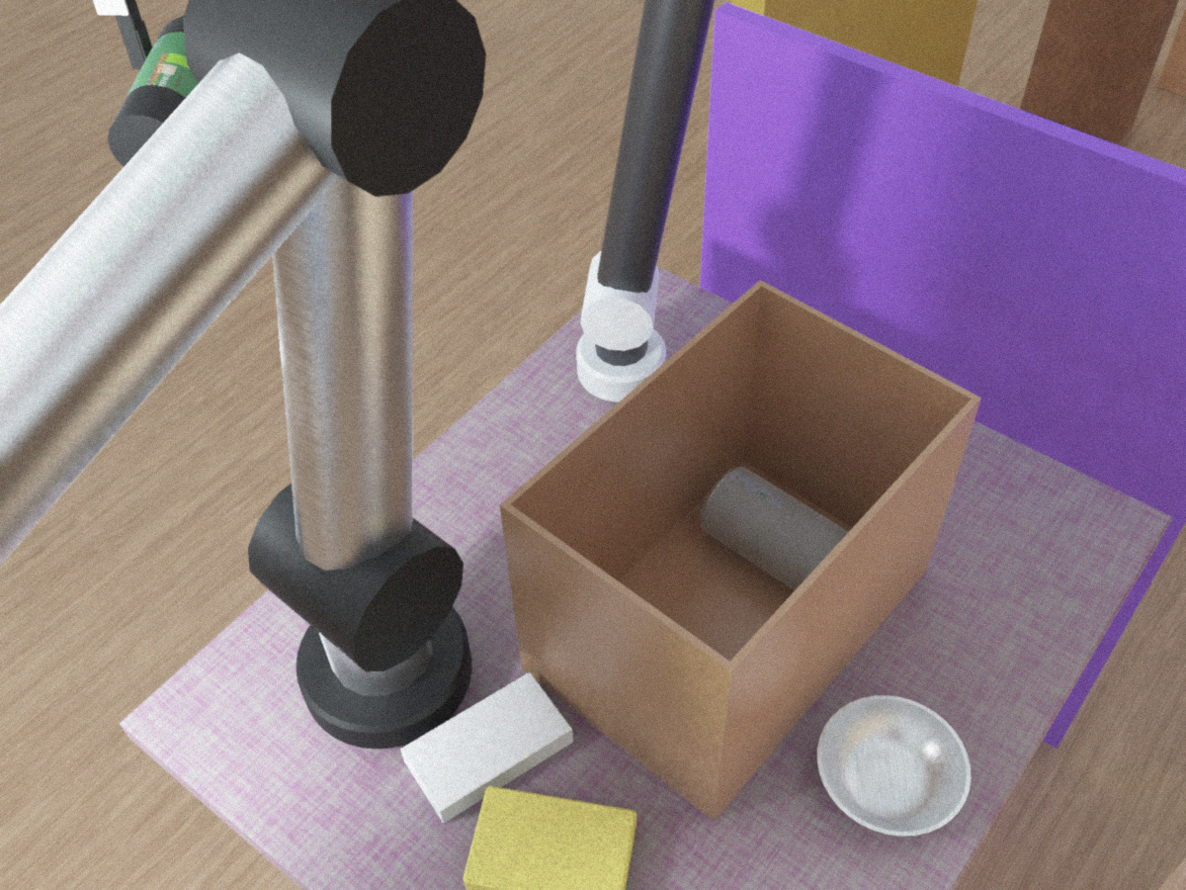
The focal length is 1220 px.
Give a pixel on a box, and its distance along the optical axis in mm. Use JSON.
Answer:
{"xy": [486, 746], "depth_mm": 940}

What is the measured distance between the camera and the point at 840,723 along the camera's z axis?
37.18 inches

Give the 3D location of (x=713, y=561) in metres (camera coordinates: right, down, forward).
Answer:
(0.105, 0.102, 1.071)

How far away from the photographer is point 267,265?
2.354 meters

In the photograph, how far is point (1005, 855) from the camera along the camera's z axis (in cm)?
157.1

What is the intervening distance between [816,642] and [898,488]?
130 mm

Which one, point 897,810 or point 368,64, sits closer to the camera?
point 368,64

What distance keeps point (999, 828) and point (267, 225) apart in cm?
134.7

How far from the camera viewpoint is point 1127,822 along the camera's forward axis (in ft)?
5.235

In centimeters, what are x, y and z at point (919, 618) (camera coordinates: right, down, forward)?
(27.5, 14.6, 103.1)

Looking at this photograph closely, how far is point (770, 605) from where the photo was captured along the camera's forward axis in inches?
40.94

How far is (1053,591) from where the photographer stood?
3.430 ft

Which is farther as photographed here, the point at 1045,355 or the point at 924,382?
the point at 1045,355

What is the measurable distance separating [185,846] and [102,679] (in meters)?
0.305

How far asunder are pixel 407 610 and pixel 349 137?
0.380 metres

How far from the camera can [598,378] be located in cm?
117.9

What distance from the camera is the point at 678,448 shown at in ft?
3.333

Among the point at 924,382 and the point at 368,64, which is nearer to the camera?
the point at 368,64
